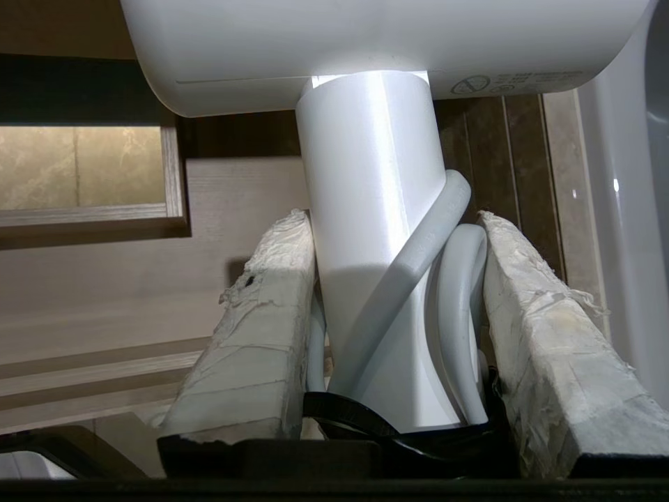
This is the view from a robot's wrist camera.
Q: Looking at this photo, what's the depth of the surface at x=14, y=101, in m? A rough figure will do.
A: 0.65 m
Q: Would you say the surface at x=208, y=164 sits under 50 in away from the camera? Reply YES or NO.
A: YES
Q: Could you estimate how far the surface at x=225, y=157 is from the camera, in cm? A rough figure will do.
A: 70 cm
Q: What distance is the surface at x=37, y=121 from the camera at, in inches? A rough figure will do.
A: 26 in
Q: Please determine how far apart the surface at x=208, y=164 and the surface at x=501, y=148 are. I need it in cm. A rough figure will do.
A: 42 cm
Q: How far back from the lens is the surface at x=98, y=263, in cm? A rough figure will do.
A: 63 cm
